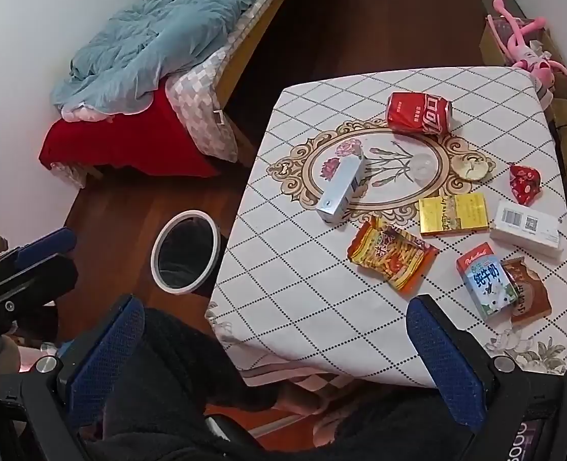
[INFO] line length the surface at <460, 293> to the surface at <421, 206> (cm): 13.8
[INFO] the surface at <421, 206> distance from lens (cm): 42.3
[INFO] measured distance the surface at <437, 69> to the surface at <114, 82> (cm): 103.1
